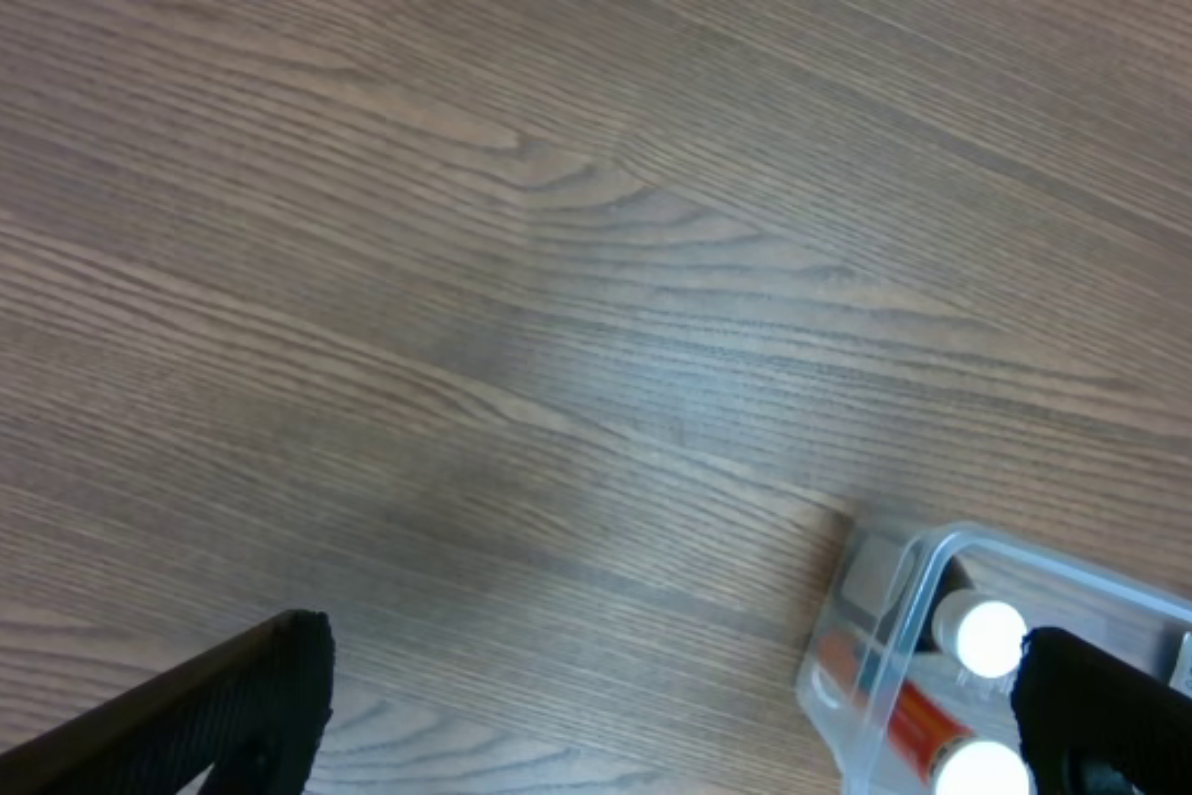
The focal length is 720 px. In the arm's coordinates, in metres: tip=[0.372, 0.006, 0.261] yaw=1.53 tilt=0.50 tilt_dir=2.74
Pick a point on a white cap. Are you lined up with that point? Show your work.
White cap: at (981, 628)
Going straight down, the gripper lands at: (569, 469)
Error right in the picture ≈ 0.152 m
Error up in the picture ≈ -0.052 m
Picture right, in the arm's axes = (cos(yaw), sin(yaw)) = (cos(1.53), sin(1.53)) = (0.041, 0.999)
Picture up, in the arm's axes = (-sin(yaw), cos(yaw)) = (-0.999, 0.041)
Move = error right × picture right + error up × picture up = 0.152 × (0.041, 0.999) + (-0.052) × (-0.999, 0.041) = (0.058, 0.150) m
Target = tip + move = (0.372, 0.006) + (0.058, 0.150) = (0.430, 0.156) m
Distance to move = √(0.058² + 0.150²) = 0.161 m
Lined up (within 0.02 m)? 0.161 ≥ 0.02, so no
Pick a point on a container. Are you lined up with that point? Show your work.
Container: at (886, 661)
Going straight down, the gripper lands at: (569, 469)
Error right in the picture ≈ 0.126 m
Error up in the picture ≈ -0.073 m
Picture right, in the arm's axes = (cos(yaw), sin(yaw)) = (cos(1.53), sin(1.53)) = (0.041, 0.999)
Picture up, in the arm's axes = (-sin(yaw), cos(yaw)) = (-0.999, 0.041)
Move = error right × picture right + error up × picture up = 0.126 × (0.041, 0.999) + (-0.073) × (-0.999, 0.041) = (0.078, 0.123) m
Target = tip + move = (0.372, 0.006) + (0.078, 0.123) = (0.450, 0.129) m
Distance to move = √(0.078² + 0.123²) = 0.146 m
Lined up (within 0.02 m)? 0.146 ≥ 0.02, so no
